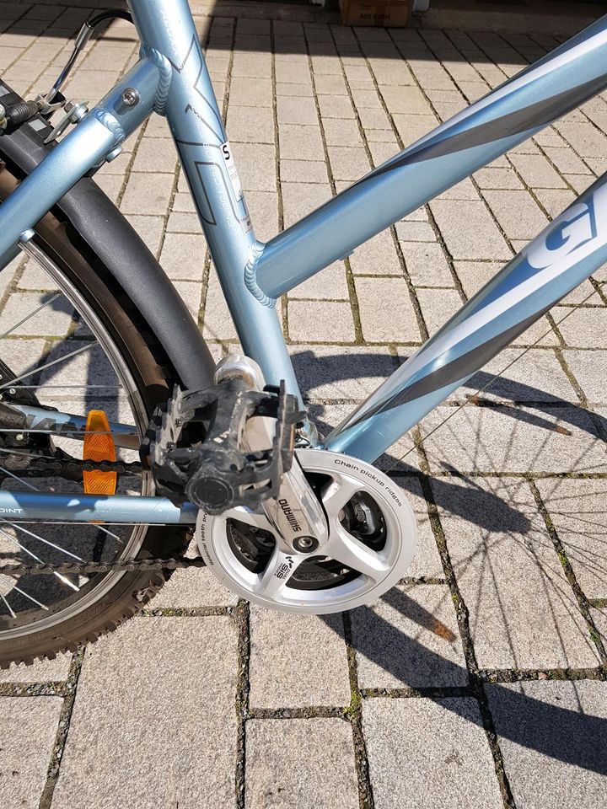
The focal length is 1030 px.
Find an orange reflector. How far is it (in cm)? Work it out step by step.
Position in the image: (99, 453)
Edges: (97, 410), (100, 494)
Apparent size = √((100 − 97)² + (494 − 410)²) = 84 px
Actual size ≈ 7.4 cm
Depth = focal length × actual size ÷ apparent size = 1030 × 7.4 ÷ 84 = 90.7 cm
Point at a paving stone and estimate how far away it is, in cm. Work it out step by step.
Position in the image: (510, 576)
Edges: (464, 477), (552, 667)
Apparent size = √((552 − 464)² + (667 − 477)²) = 209 px
Actual size ≈ 21.5 cm
Depth = focal length × actual size ÷ apparent size = 1030 × 21.5 ÷ 209 = 106.0 cm
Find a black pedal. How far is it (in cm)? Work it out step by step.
Position in the image: (216, 446)
Edges: (145, 464), (300, 419)
Apparent size = √((300 − 145)² + (464 − 419)²) = 161 px
Actual size ≈ 11.6 cm
Depth = focal length × actual size ÷ apparent size = 1030 × 11.6 ÷ 161 = 74.2 cm
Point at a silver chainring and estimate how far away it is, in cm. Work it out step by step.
Position in the image: (329, 564)
Edges: (211, 569), (415, 518)
Apparent size = √((415 − 211)² + (569 − 518)²) = 210 px
Actual size ≈ 17.8 cm
Depth = focal length × actual size ÷ apparent size = 1030 × 17.8 ÷ 210 = 87.3 cm
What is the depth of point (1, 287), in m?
1.42
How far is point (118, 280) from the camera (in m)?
0.79
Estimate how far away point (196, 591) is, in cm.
102.8
